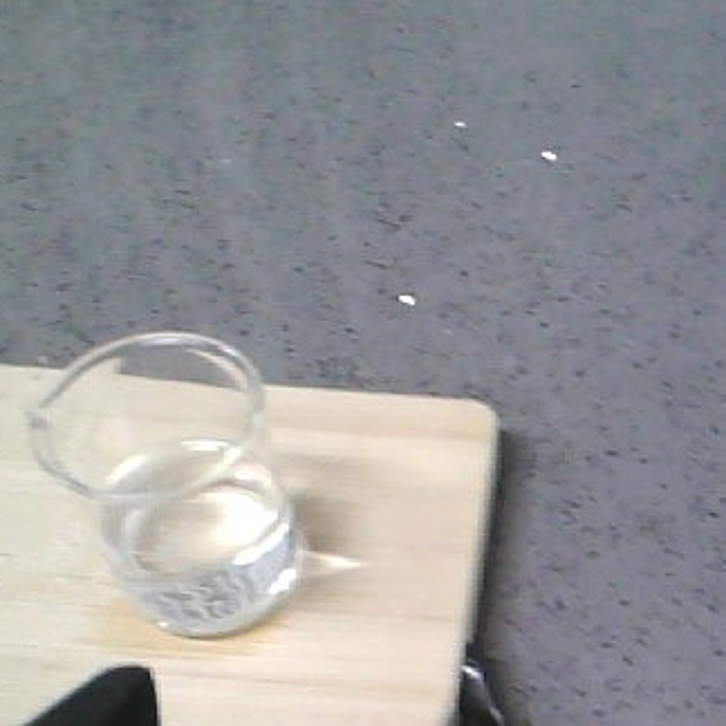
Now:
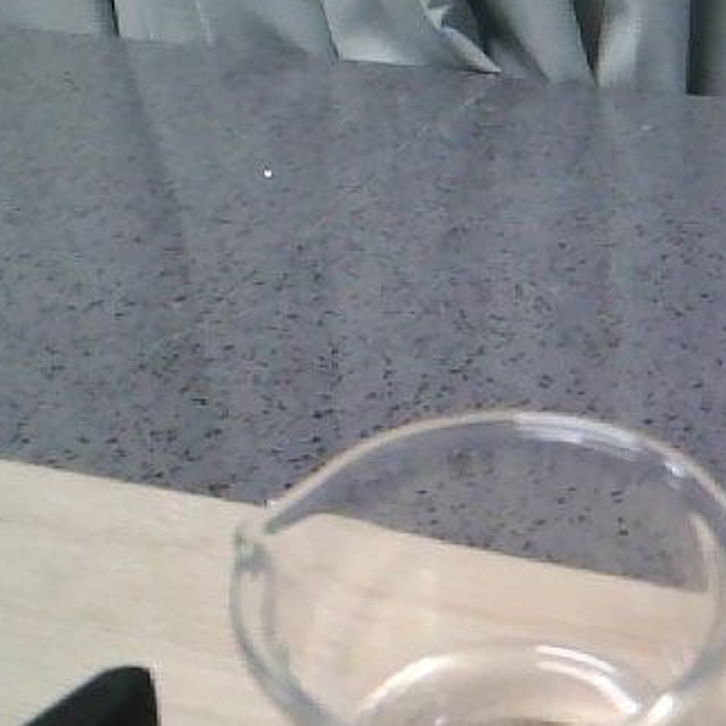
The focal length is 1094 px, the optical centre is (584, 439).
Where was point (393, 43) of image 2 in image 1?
out of view
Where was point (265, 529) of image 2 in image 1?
[40, 406]
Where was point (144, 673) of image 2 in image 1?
on the gripper
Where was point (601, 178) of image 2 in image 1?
[258, 46]
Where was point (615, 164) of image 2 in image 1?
[270, 30]
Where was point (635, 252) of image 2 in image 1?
[287, 120]
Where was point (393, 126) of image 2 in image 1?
out of view
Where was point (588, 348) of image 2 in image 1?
[252, 213]
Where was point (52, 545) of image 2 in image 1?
out of view
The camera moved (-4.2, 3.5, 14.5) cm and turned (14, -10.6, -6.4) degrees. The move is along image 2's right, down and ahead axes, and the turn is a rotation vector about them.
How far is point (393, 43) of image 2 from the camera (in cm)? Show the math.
Match in image 1: out of view, so can't triangulate
Estimated depth: about 50.6 cm
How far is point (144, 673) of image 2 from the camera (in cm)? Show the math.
Match in image 1: it moves with the camera, so can't triangulate
Estimated depth: about 11.0 cm
